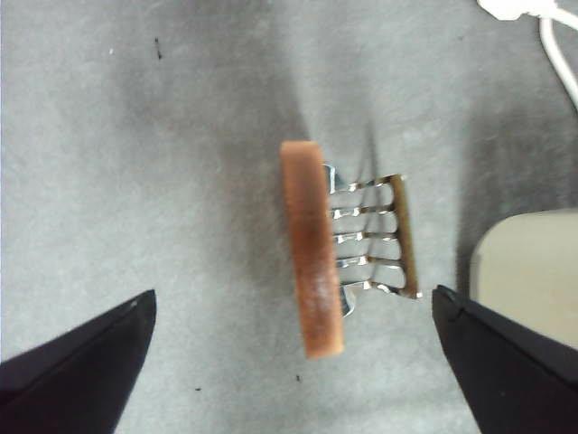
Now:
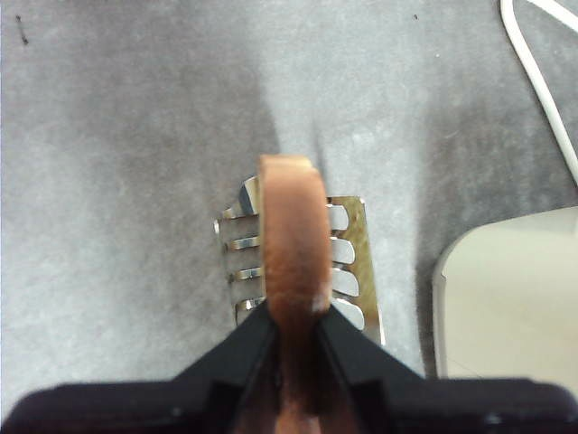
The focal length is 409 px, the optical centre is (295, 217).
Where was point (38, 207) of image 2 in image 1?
[159, 176]
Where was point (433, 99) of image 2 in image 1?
[475, 106]
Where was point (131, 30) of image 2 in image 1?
[234, 49]
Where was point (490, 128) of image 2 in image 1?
[529, 133]
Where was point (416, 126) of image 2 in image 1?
[460, 128]
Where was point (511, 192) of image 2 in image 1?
[549, 190]
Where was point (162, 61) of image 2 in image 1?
[254, 72]
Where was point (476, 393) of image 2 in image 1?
on the gripper
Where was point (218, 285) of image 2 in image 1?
[285, 248]
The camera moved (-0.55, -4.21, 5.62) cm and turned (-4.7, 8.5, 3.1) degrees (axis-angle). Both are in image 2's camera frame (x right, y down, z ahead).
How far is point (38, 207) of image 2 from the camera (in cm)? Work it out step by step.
Match in image 1: (159, 176)
Lens distortion: small
With the camera's turn undone = (159, 176) rotated by (4.7, -8.5, -3.1) degrees = (82, 148)
Disparity in y = 148 − 207 = -59 px
Pixels from centre = 148 − 217 = -69 px
Depth = (focal length × move down − pixels from centre × move ahead) / disparity = (409 × (-4.21) − (-69) × 5.62) / (-59) = (-1721.89 − (-387.78)) / (-59) = -1334.11 / (-59) = 22.6 cm
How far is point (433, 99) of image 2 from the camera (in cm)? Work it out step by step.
Match in image 1: (475, 106)
Lens distortion: small
With the camera's turn undone = (475, 106) rotated by (4.7, -8.5, -3.1) degrees = (403, 68)
Disparity in y = 68 − 99 = -31 px
Pixels from centre = 68 − 217 = -149 px
Depth = (focal length × move down − pixels from centre × move ahead) / disparity = (409 × (-4.21) − (-149) × 5.62) / (-31) = (-1721.89 − (-837.38)) / (-31) = -884.51 / (-31) = 28.5 cm
